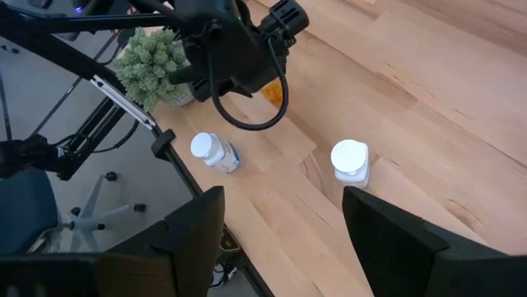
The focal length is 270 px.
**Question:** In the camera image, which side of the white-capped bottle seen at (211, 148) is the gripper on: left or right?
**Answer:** right

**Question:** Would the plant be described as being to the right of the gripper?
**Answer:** nope

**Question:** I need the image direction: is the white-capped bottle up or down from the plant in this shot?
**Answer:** down

